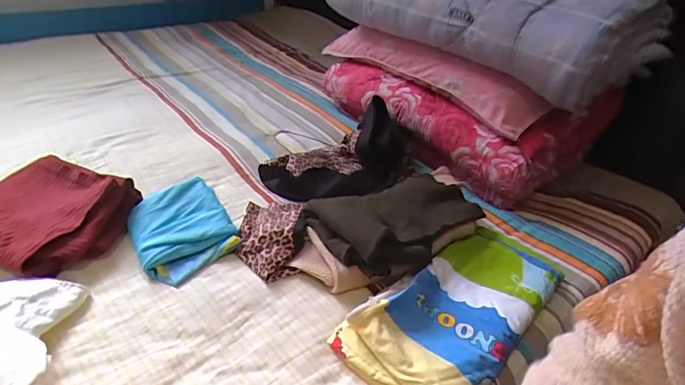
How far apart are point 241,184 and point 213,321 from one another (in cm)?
31.2

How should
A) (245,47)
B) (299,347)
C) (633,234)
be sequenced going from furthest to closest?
(245,47) > (633,234) > (299,347)

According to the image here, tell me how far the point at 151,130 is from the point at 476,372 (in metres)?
0.803

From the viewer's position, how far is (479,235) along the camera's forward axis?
0.792 meters

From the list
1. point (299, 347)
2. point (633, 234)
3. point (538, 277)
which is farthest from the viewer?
point (633, 234)

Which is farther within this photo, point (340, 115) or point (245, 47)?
point (245, 47)

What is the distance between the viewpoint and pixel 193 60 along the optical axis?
1337mm

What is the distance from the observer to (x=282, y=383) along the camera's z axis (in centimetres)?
57.2

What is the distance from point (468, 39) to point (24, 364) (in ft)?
2.760

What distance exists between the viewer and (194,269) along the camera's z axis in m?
0.686

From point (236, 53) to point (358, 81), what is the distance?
0.486 meters

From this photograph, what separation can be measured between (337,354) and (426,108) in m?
0.573

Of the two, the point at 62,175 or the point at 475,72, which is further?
the point at 475,72

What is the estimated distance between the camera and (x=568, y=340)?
37.8 cm

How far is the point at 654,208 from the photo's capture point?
0.925 metres

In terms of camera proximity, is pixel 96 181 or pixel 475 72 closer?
pixel 96 181

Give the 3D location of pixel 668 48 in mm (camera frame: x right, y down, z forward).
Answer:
(696, -308, 946)

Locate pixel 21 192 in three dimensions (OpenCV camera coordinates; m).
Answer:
(-0.535, -0.001, 0.741)

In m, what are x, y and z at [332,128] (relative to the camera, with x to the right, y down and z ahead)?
(-0.024, -0.155, 1.071)

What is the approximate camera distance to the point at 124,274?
2.235ft

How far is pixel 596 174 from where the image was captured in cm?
103.0

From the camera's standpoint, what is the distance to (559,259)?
2.525 feet

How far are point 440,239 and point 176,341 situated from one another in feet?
1.440
